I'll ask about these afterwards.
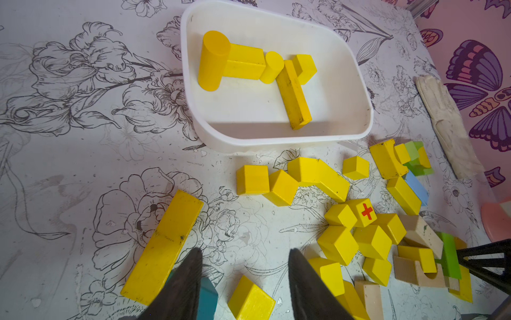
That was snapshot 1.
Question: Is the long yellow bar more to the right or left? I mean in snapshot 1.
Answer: left

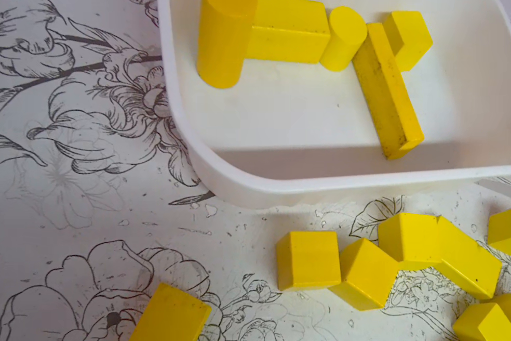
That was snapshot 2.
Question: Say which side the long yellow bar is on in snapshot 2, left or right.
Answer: right

